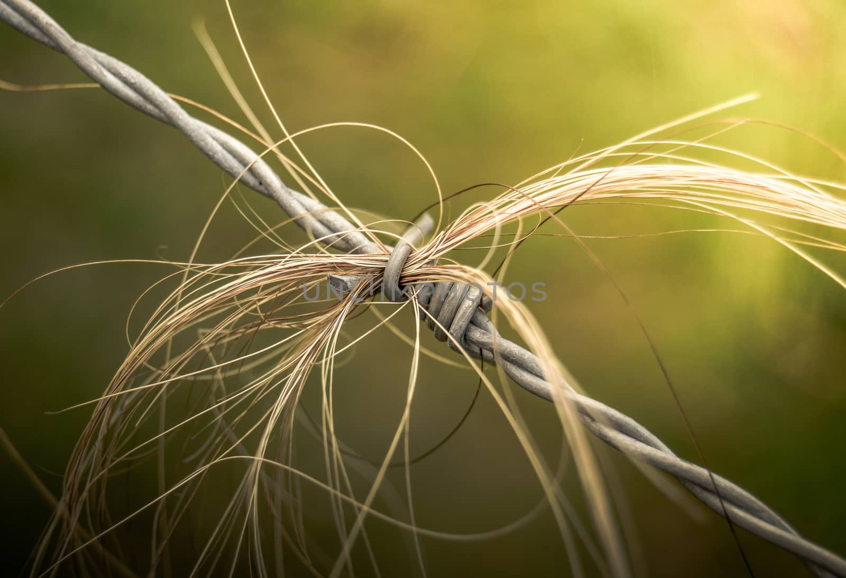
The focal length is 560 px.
The physical width of the wire knot comes out to 10 millimeters.
The wire knot lies at roughly 69 millimeters from the camera.
